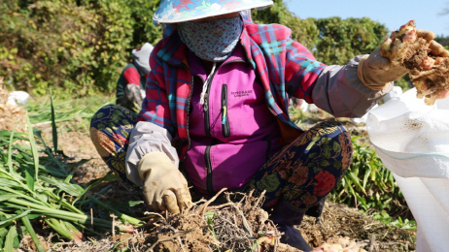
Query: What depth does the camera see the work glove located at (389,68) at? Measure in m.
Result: 1.051 meters.
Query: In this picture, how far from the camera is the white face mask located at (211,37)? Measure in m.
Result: 1.283 meters.
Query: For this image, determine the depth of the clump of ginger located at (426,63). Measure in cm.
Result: 100.0 centimeters.
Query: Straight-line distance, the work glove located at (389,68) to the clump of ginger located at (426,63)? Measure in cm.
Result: 8.5 centimeters.
